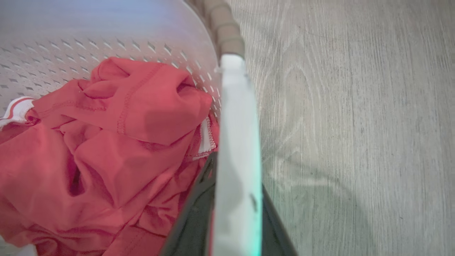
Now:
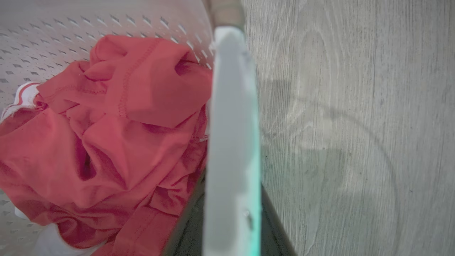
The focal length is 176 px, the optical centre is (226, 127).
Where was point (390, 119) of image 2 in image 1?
[371, 146]
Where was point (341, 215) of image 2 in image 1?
[334, 245]
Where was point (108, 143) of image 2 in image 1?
[100, 157]
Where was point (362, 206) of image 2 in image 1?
[354, 234]
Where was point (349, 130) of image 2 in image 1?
[334, 156]
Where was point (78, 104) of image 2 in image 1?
[75, 119]
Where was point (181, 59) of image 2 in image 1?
[182, 82]
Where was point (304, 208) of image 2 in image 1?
[296, 237]
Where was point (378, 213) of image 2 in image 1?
[371, 242]
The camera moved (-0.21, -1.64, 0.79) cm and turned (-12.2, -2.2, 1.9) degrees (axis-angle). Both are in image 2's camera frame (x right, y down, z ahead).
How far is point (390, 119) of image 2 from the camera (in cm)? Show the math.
In image 1: (371, 146)
Lens distortion: too large to triangulate
Depth ≈ 18.4 cm
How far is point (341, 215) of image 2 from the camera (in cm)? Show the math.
In image 1: (334, 245)
Lens distortion: too large to triangulate
Depth ≈ 18.9 cm
